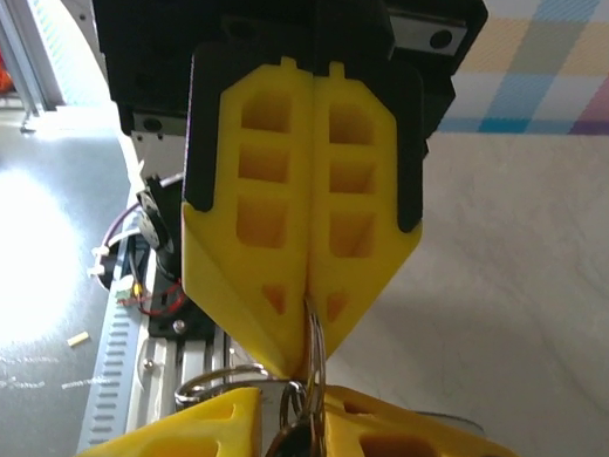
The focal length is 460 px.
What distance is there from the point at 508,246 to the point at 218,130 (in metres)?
0.593

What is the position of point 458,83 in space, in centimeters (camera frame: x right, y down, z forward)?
(24.7, -23.2, 75.6)

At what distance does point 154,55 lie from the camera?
0.386 ft

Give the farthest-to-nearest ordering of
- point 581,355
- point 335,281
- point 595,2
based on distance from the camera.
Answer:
point 595,2
point 581,355
point 335,281

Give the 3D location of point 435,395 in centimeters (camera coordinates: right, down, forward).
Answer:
(13.3, 17.0, 47.0)

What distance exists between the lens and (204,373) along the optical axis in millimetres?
456

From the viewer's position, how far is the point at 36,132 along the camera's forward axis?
66.0cm

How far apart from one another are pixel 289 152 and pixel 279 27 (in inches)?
1.34

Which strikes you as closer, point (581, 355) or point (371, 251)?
point (371, 251)

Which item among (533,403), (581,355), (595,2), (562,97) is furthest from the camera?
(562,97)

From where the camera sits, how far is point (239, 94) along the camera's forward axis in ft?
0.312

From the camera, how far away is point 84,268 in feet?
1.711

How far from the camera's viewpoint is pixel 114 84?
12.5 cm

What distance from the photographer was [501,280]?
0.574m

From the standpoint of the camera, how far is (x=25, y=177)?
0.601 metres

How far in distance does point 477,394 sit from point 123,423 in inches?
13.87

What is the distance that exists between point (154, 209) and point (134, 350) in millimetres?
156

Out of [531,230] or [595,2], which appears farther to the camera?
[595,2]

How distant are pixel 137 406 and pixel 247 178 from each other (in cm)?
40.7

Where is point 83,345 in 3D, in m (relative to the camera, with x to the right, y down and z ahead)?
(-0.230, 0.121, 0.462)

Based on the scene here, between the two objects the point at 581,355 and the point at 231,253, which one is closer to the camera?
the point at 231,253

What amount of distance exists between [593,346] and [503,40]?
451 millimetres

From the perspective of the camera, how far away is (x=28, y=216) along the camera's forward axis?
561mm
